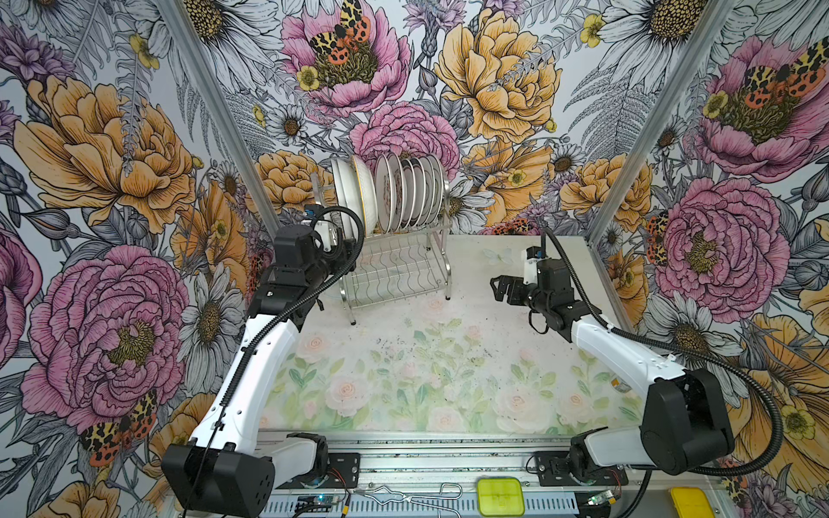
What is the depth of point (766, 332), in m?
0.65
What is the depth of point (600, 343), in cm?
56.1
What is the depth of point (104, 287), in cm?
58.1
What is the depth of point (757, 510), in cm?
66.7
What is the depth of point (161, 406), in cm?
70.6
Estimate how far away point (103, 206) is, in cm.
57.8
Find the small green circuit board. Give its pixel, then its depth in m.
(310, 499), 0.725 m
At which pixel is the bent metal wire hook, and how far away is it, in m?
(382, 495), 0.727 m
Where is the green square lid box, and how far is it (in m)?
(498, 497), 0.705 m
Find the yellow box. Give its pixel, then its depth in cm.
(689, 502), 70.7 cm
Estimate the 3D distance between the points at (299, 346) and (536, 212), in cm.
92.3
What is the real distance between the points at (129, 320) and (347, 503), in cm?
57.9
